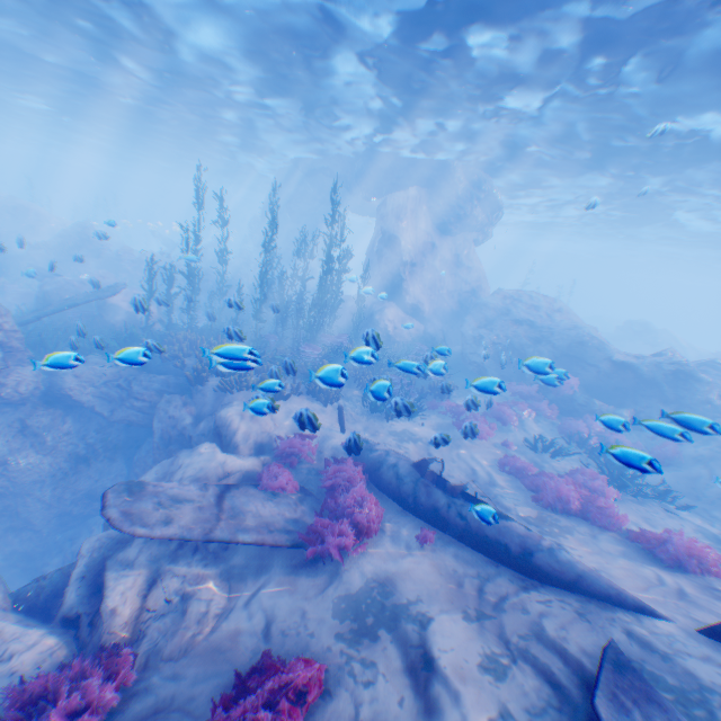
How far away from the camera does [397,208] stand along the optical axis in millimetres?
22719

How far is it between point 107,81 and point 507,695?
30.5 m

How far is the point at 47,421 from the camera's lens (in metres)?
12.4

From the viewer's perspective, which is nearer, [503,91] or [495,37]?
[495,37]

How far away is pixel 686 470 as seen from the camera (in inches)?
515

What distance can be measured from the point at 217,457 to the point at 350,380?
7.96 m

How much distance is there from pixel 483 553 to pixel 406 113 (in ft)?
62.1

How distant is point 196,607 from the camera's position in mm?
5926

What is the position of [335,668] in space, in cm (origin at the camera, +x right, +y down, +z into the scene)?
(-33, 401, 469)

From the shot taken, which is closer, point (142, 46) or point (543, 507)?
point (543, 507)

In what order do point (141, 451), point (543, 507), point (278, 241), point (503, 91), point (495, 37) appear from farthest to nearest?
1. point (278, 241)
2. point (503, 91)
3. point (141, 451)
4. point (495, 37)
5. point (543, 507)

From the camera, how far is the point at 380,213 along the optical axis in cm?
2309

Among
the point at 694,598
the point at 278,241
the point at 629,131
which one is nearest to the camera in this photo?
the point at 694,598

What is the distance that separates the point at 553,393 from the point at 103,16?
2404 centimetres

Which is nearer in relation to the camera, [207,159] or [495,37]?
[495,37]

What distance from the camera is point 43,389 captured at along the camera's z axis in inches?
504

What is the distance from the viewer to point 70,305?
1498 centimetres

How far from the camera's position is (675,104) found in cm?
1265

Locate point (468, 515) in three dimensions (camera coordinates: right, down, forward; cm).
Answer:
(228, 328, 762)

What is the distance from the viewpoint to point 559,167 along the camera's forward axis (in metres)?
21.1

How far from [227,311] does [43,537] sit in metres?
16.7

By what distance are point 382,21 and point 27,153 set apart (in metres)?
82.7

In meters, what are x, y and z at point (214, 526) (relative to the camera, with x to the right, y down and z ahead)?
(-2.63, 2.99, 6.49)
